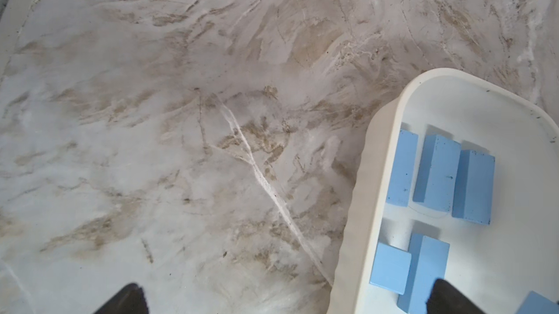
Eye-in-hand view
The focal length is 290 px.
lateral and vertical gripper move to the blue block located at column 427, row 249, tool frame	right 12 centimetres / down 11 centimetres
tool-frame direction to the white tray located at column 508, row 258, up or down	down
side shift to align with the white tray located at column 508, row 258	right 19 centimetres
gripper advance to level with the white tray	12 centimetres
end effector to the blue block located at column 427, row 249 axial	11 centimetres
